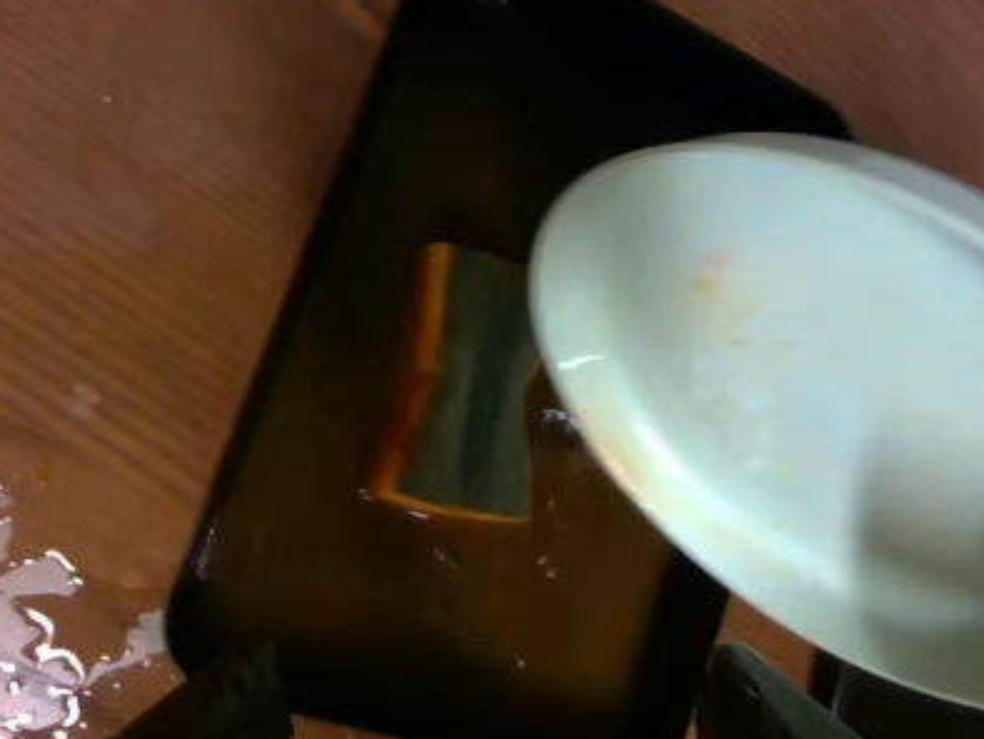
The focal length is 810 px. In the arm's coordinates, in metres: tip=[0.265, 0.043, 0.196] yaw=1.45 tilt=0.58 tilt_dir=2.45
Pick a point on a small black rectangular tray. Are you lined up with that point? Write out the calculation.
Small black rectangular tray: at (478, 642)
Where the gripper would land: (298, 501)
Offset right in the picture ≈ 0.068 m
Offset up in the picture ≈ -0.055 m
Picture right, in the arm's axes = (cos(yaw), sin(yaw)) = (cos(1.45), sin(1.45)) = (0.121, 0.993)
Picture up, in the arm's axes = (-sin(yaw), cos(yaw)) = (-0.993, 0.121)
Move = offset right × picture right + offset up × picture up = 0.068 × (0.121, 0.993) + (-0.055) × (-0.993, 0.121) = (0.063, 0.061) m
New position = tip + move = (0.265, 0.043) + (0.063, 0.061) = (0.328, 0.104) m
Length of the move = √(0.063² + 0.061²) = 0.088 m
Lined up (within 0.02 m)? 0.088 ≥ 0.02, so no
